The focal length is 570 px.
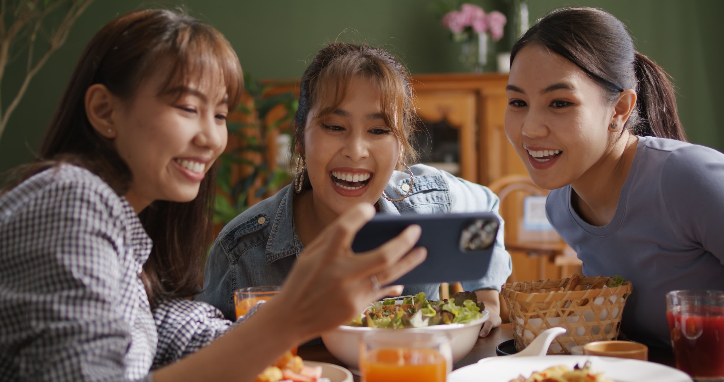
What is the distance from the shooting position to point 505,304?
46.4 inches

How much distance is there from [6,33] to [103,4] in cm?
74

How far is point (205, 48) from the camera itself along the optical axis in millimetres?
943

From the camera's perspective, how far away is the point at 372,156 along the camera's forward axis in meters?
1.46

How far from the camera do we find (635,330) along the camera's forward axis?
1.23m

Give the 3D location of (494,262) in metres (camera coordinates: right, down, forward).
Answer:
(0.37, 0.20, 1.59)

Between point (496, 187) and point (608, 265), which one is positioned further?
point (496, 187)

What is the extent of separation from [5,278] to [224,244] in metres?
0.79

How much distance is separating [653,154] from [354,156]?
0.70 m

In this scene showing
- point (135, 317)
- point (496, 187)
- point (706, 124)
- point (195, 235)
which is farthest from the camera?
point (706, 124)

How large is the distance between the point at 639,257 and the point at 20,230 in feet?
3.90

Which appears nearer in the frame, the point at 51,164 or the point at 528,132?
the point at 51,164

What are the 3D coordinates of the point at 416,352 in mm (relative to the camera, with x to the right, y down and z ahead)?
(69, 205, 717)

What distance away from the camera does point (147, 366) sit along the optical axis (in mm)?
862

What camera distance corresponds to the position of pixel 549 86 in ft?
4.29

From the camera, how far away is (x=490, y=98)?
150 inches

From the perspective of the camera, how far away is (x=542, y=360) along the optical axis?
35.0 inches

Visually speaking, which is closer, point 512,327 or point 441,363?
point 441,363

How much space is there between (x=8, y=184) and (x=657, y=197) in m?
1.25

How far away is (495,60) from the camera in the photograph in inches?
173

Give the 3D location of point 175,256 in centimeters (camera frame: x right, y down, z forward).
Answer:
(-37, 13, 113)

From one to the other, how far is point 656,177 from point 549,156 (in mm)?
238

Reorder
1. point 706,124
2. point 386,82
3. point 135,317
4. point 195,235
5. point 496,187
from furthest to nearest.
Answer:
1. point 706,124
2. point 496,187
3. point 386,82
4. point 195,235
5. point 135,317
